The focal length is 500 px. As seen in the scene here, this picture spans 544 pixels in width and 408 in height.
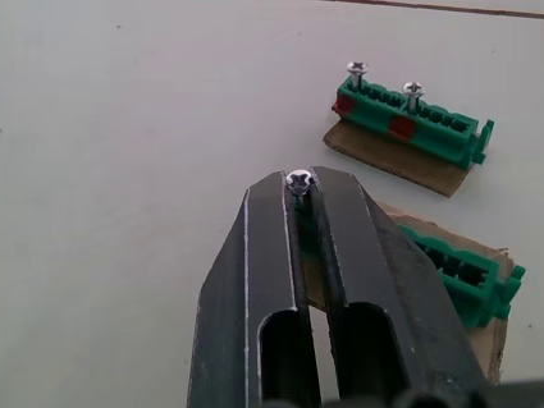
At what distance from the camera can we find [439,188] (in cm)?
15.3

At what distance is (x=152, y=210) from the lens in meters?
0.160

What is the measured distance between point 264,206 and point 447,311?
3.3cm

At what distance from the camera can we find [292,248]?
0.074 metres

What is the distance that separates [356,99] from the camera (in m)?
0.156

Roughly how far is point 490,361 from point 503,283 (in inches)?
0.64

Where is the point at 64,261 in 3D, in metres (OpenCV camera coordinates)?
(-0.063, 0.018, 0.152)

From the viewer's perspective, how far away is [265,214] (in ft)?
0.267

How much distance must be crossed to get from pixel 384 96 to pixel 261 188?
0.270 ft

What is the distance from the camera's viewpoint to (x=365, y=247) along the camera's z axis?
0.241 ft

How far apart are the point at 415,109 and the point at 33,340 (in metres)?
0.128

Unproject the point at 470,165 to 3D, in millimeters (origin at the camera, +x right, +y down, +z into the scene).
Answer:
(60, -11, 152)

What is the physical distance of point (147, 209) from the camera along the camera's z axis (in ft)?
0.526

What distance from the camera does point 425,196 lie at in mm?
158

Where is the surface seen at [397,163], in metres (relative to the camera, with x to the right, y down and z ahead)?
(0.040, -0.013, 0.160)

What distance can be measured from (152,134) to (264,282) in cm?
12.3

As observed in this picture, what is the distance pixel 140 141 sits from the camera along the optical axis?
0.177 m
